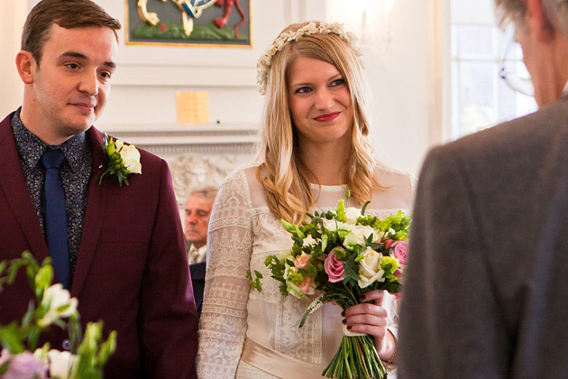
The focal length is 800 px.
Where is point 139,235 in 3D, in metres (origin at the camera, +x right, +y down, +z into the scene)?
(-0.41, 0.13, 2.28)

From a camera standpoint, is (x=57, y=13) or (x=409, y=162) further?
(x=409, y=162)

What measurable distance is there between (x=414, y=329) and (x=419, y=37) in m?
6.21

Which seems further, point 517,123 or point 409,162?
point 409,162

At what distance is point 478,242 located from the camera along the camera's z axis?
1.06 m

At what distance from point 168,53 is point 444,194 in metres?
4.97

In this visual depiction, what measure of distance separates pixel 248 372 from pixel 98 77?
99 centimetres

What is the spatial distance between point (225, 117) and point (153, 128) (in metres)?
0.62

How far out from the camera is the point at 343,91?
2.62 metres

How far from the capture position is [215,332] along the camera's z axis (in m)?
2.45

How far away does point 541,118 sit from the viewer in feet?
3.53

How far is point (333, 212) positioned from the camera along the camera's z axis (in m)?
2.42

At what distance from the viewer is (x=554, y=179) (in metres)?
1.04

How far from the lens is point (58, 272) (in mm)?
2176

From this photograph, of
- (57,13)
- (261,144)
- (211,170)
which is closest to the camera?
(57,13)

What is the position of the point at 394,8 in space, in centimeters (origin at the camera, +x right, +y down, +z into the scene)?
(95, -156, 694)

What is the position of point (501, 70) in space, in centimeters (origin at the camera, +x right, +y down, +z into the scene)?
(42, -23, 155)

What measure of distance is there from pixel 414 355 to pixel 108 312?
4.22 feet

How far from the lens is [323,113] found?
2.58 metres

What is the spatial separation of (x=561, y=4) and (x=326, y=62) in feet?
5.03

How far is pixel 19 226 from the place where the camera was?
7.06 ft

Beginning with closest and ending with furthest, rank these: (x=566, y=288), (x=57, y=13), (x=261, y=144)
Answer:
(x=566, y=288), (x=57, y=13), (x=261, y=144)

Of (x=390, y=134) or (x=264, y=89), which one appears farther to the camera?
(x=390, y=134)
